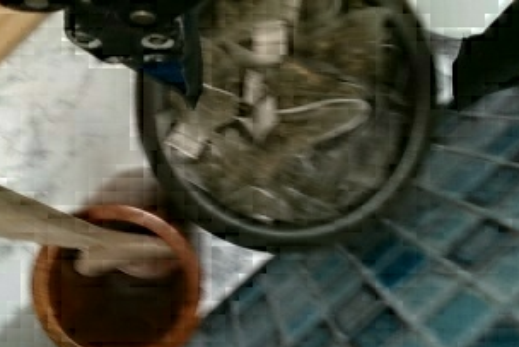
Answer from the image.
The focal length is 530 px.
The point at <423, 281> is 15.6 cm above the countertop.
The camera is 40.8 cm above the countertop.
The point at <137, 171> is 0.0 cm above the countertop.
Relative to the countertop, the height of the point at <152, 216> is 14.7 cm.
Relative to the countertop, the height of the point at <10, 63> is 0.0 cm.
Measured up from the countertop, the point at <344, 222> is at 14.5 cm.
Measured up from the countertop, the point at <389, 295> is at 14.6 cm.
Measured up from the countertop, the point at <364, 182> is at 14.5 cm.
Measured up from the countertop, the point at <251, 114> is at 14.2 cm.
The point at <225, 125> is 14.6 cm above the countertop.
